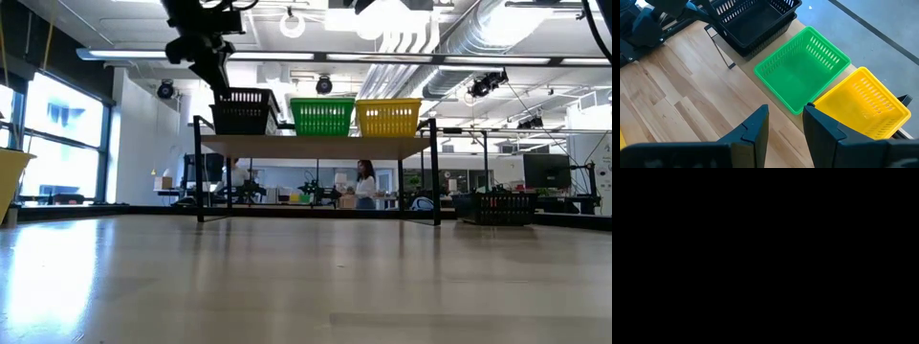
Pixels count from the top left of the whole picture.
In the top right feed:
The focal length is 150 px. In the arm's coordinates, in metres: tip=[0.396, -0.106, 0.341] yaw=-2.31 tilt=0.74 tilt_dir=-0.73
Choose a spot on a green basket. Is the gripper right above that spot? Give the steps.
Green basket: at (802, 75)
Spot straight below the gripper: (776, 135)
Error right in the picture ≈ 0.054 m
Error up in the picture ≈ 0.121 m
Picture right, in the arm's axes = (cos(yaw), sin(yaw)) = (cos(-2.31), sin(-2.31)) = (-0.674, -0.739)
Picture up, in the arm's axes = (-sin(yaw), cos(yaw)) = (0.739, -0.674)
Move = error right · picture right + error up · picture up = 0.054 · (-0.674, -0.739) + 0.121 · (0.739, -0.674) = (0.053, -0.121) m
New position = tip + move = (0.396, -0.106) + (0.053, -0.121) = (0.449, -0.227) m
Distance to move = √(0.053² + (-0.121)²) = 0.132 m
Lined up (within 0.02 m)? 0.132 ≥ 0.02, so no
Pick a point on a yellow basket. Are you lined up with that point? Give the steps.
Yellow basket: at (863, 102)
Spot straight below the gripper: (776, 135)
Error right in the picture ≈ 0.178 m
Error up in the picture ≈ 0.059 m
Picture right, in the arm's axes = (cos(yaw), sin(yaw)) = (cos(-2.31), sin(-2.31)) = (-0.674, -0.739)
Picture up, in the arm's axes = (-sin(yaw), cos(yaw)) = (0.739, -0.674)
Move = error right · picture right + error up · picture up = 0.178 · (-0.674, -0.739) + 0.059 · (0.739, -0.674) = (-0.076, -0.171) m
New position = tip + move = (0.396, -0.106) + (-0.076, -0.171) = (0.320, -0.277) m
Distance to move = √((-0.076)² + (-0.171)²) = 0.187 m
Lined up (within 0.02 m)? 0.187 ≥ 0.02, so no
